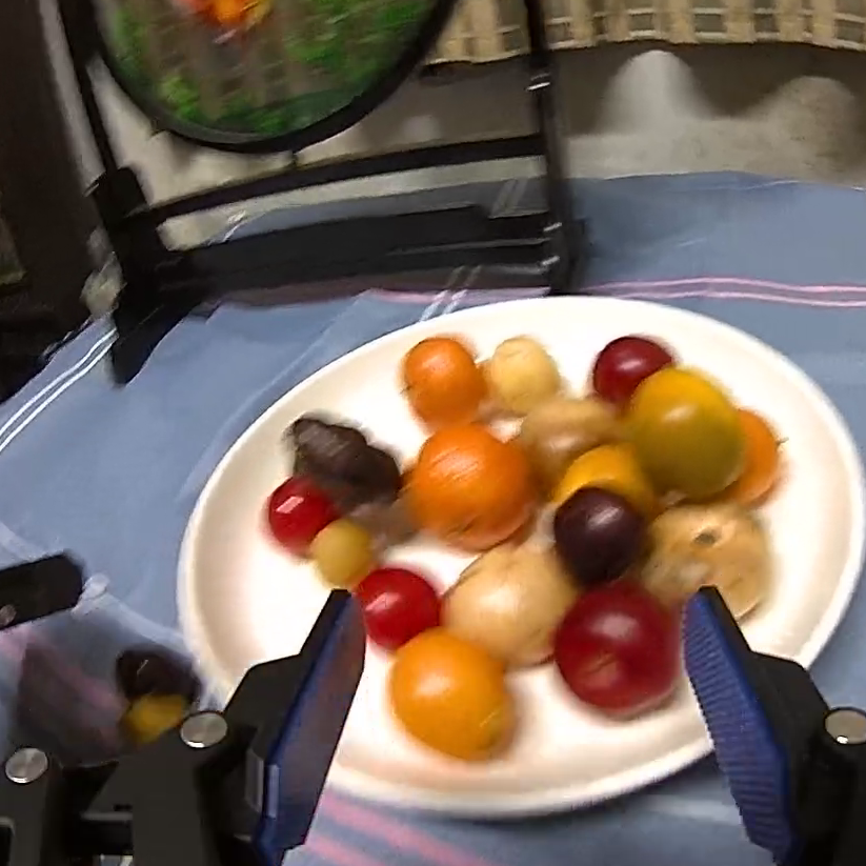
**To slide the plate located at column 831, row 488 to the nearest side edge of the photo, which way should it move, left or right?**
right

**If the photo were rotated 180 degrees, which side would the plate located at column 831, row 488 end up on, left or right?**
left

